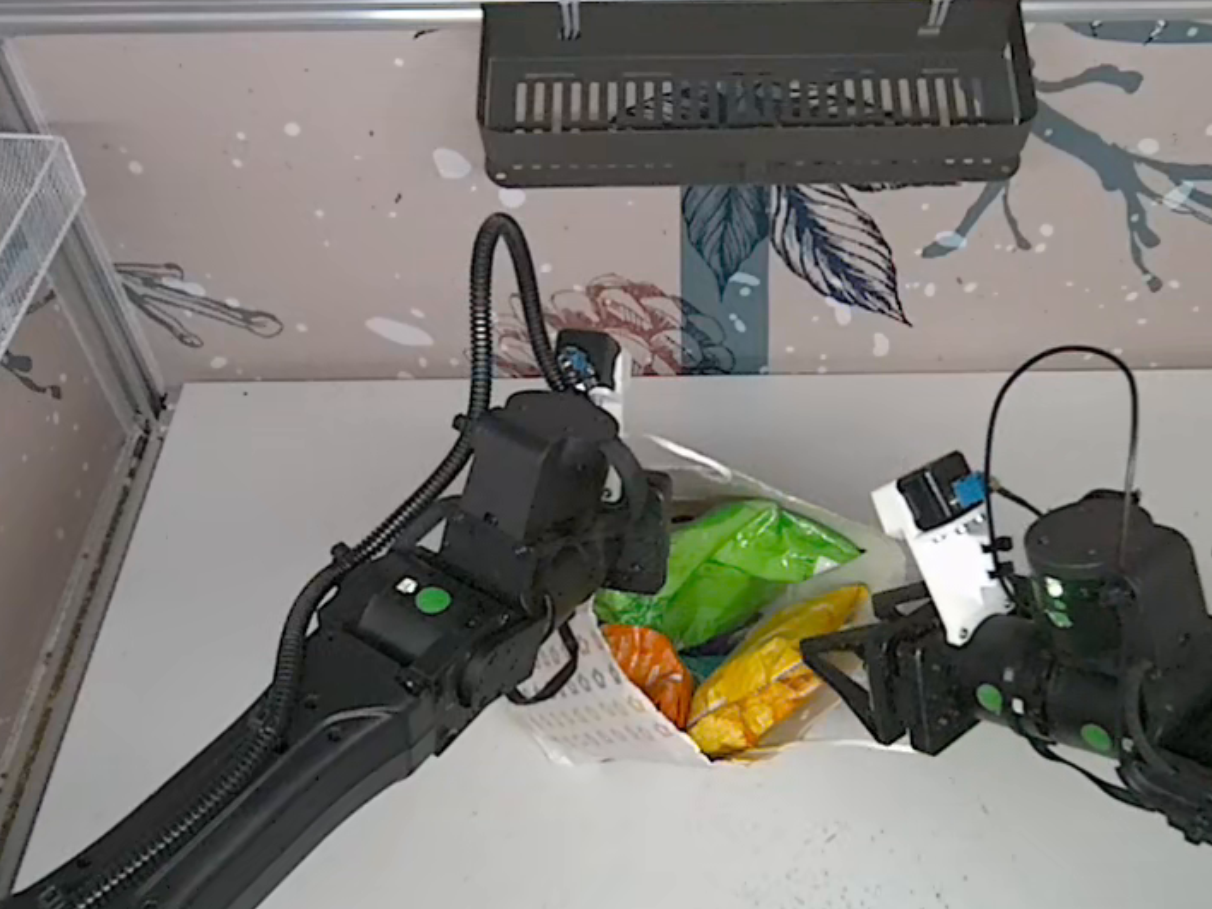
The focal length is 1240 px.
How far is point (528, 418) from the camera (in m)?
0.592
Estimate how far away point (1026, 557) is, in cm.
56.4
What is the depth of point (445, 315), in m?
1.211
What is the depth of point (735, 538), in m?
0.851
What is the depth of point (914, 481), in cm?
63.2
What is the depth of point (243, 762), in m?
0.489
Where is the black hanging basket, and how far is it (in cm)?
(565, 101), 95.0 cm
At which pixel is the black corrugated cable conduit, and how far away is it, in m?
(96, 903), 0.434 m
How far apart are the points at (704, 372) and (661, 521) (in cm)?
58.4
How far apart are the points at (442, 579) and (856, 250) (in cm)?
70.0
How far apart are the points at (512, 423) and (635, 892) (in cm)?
46.4
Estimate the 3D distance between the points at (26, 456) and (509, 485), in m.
0.703
